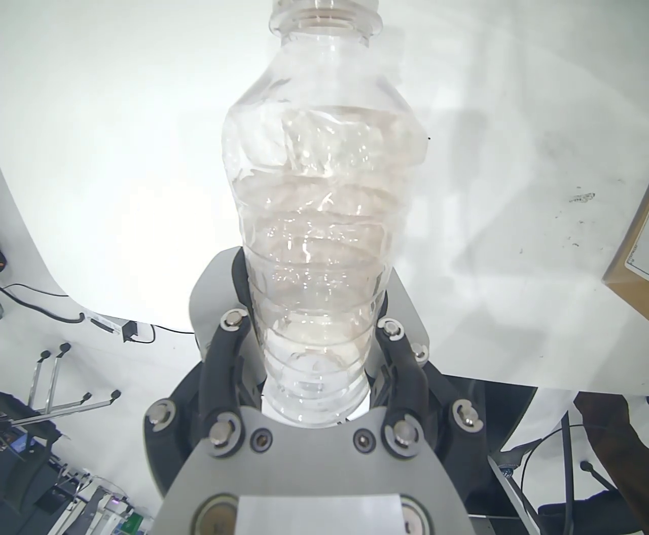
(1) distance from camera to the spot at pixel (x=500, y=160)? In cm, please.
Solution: 11.7
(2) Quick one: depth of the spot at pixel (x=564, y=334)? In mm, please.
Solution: 155
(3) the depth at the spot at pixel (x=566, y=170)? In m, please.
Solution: 0.112
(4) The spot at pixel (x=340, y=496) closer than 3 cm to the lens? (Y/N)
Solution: N
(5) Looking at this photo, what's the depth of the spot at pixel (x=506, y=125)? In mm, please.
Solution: 110
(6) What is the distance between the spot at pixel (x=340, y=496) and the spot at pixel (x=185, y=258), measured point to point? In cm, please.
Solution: 18.4
